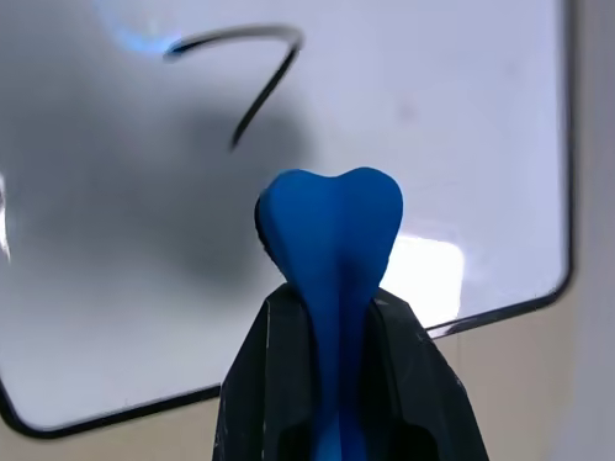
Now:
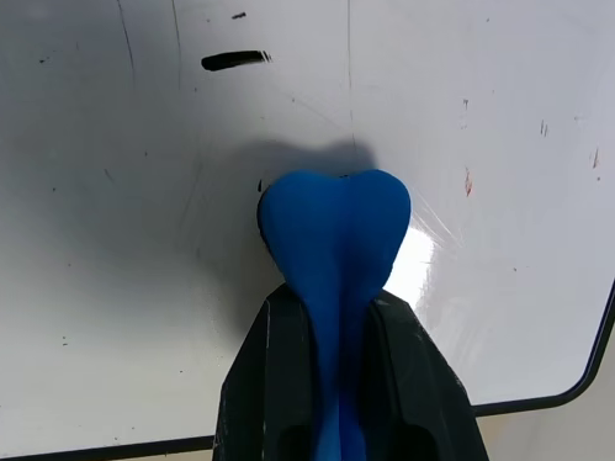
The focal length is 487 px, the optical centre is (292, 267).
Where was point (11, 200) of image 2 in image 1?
[51, 194]
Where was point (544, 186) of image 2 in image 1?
[467, 118]
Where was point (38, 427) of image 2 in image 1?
[93, 389]
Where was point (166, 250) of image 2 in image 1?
[174, 218]
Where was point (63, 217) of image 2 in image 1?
[91, 202]
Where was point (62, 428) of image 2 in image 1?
[112, 387]
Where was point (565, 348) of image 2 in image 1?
[528, 258]
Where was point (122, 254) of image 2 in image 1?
[140, 226]
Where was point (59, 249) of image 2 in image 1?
[92, 229]
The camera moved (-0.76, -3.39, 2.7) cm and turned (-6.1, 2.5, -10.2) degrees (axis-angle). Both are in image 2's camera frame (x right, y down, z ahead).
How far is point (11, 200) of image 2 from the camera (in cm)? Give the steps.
In image 1: (51, 194)
Lens distortion: small
With the camera's turn undone = (51, 194) rotated by (6.1, -2.5, 10.2) degrees = (39, 92)
Parallax in y = 92 - 200 = -108 px
Pixels from centre = 92 - 267 = -175 px
Depth = (focal length · move down - pixels from centre · move ahead) / parallax = (487 · (-3.39) - (-175) · 2.7) / (-108) = (-1650.93 - (-472.5)) / (-108) = -1178.43 / (-108) = 10.9 cm
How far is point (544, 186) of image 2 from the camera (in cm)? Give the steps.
In image 1: (467, 118)
Lens distortion: small
With the camera's turn undone = (467, 118) rotated by (6.1, -2.5, 10.2) degrees = (478, 95)
Parallax in y = 95 - 186 = -91 px
Pixels from centre = 95 - 267 = -172 px
Depth = (focal length · move down - pixels from centre · move ahead) / parallax = (487 · (-3.39) - (-172) · 2.7) / (-91) = (-1650.93 - (-464.4)) / (-91) = -1186.53 / (-91) = 13.0 cm
